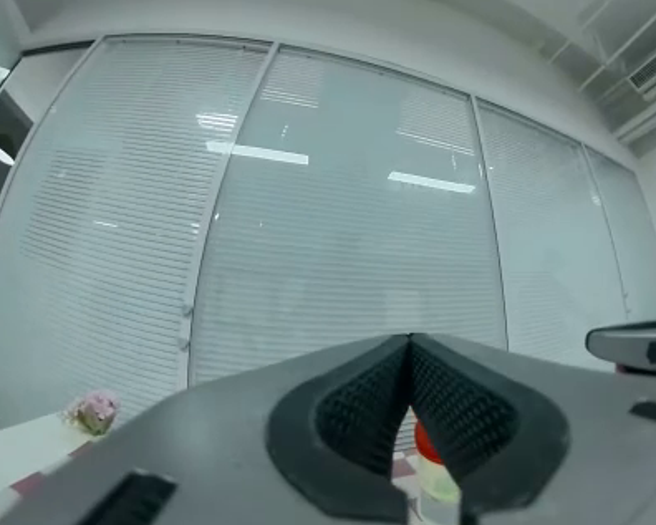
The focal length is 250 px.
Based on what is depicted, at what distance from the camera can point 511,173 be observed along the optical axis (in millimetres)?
945

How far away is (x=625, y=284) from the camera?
0.897 meters

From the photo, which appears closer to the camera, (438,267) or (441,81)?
(438,267)

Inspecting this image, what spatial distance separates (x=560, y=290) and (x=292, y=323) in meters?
1.164

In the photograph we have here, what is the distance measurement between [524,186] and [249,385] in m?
1.363

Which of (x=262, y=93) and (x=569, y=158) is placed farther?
(x=569, y=158)

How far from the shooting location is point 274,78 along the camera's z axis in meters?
0.929

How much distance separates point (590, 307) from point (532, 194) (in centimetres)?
69.5

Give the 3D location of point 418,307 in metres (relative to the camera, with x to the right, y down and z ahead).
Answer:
(0.294, 0.159, 0.810)

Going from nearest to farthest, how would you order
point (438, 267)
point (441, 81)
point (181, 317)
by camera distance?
1. point (181, 317)
2. point (438, 267)
3. point (441, 81)

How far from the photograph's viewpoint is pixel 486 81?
3.400ft

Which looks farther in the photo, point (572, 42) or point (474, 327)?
point (572, 42)

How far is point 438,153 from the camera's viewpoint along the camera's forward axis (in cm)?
92.5

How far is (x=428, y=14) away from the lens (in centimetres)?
112.4

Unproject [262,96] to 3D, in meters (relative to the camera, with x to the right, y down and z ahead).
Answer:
(-0.305, -0.655, 0.908)

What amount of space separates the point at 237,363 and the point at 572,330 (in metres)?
1.367

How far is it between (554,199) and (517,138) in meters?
0.413

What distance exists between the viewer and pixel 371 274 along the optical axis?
82.0 centimetres

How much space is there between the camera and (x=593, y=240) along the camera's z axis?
0.926 m

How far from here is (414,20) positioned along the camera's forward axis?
109.0cm

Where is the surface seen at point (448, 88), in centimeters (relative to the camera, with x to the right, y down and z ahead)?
(59.1, -90.9, 99.3)

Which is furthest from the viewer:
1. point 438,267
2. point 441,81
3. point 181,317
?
point 441,81

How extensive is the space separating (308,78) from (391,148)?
0.505m
